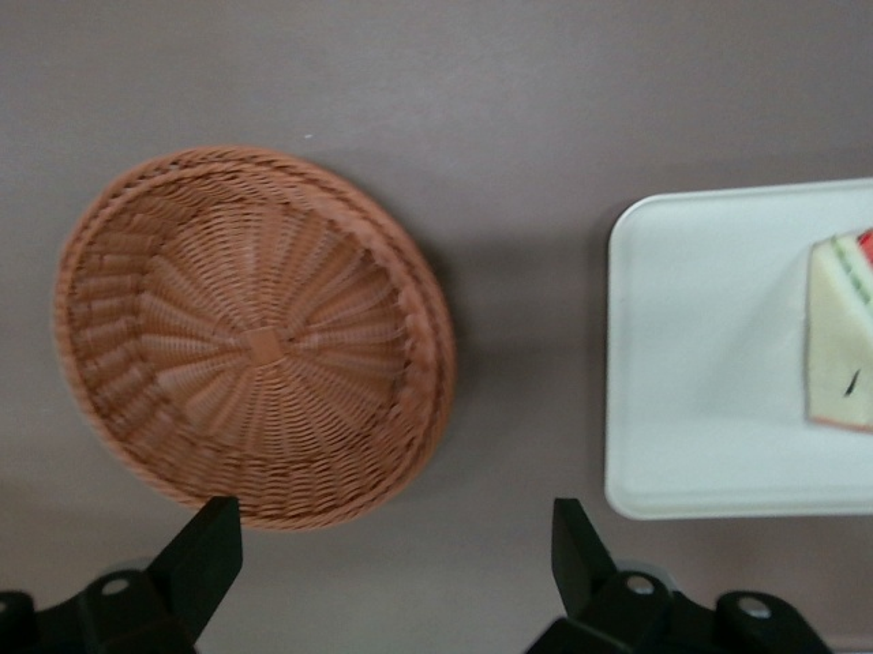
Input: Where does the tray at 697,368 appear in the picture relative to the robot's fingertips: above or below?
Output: Above
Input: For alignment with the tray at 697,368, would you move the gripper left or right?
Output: right
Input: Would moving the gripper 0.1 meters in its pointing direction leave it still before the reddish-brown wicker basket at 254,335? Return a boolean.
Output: True
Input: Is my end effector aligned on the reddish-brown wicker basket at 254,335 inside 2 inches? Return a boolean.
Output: False
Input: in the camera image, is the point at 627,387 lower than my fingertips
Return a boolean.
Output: False
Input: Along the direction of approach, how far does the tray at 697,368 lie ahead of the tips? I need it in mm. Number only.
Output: 247
